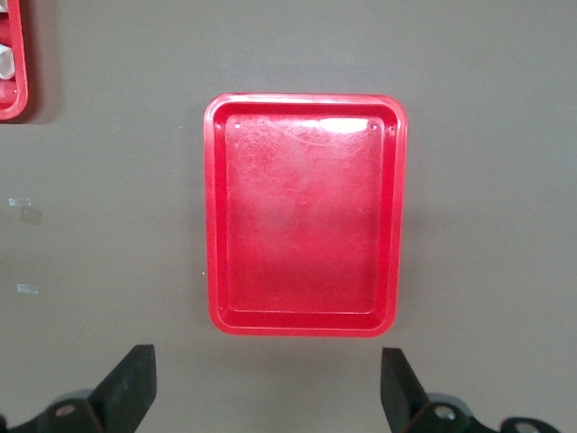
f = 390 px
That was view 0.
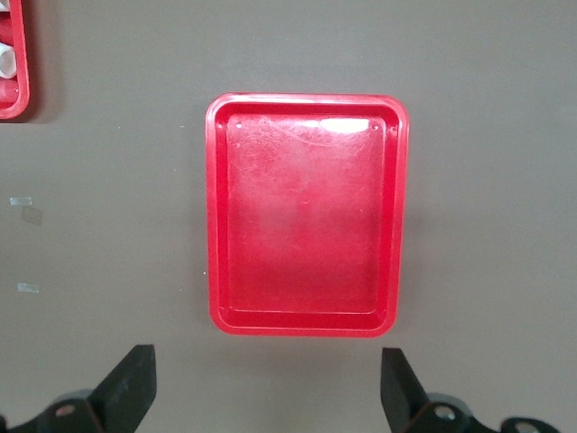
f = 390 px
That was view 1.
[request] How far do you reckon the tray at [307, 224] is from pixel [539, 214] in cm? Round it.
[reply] approximately 33 cm
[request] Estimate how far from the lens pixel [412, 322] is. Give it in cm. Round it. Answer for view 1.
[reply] approximately 57 cm
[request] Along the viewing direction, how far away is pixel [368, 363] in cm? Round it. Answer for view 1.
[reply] approximately 58 cm
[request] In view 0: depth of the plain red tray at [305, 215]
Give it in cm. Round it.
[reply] approximately 54 cm
